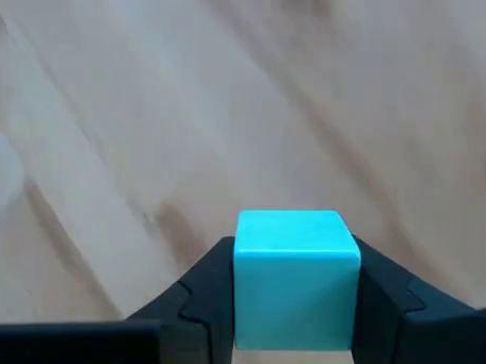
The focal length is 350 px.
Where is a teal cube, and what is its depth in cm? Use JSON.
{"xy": [295, 279], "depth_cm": 8.0}
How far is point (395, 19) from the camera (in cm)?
12.8
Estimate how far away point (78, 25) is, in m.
0.164
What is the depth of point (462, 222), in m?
0.126
